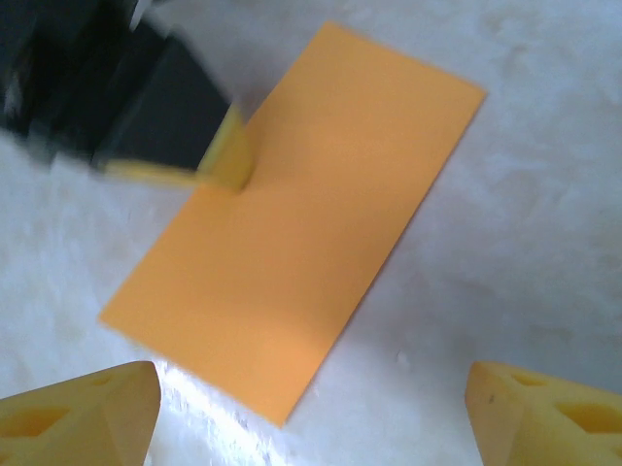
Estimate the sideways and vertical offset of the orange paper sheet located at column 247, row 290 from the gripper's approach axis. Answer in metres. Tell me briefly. Move 0.034 metres to the left and 0.041 metres down.
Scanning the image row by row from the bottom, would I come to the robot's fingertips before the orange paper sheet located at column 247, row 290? Yes.
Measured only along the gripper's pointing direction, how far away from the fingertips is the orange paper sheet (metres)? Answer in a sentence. Depth-wise, along the approach, the orange paper sheet lies in front of the fingers by 0.102 metres.
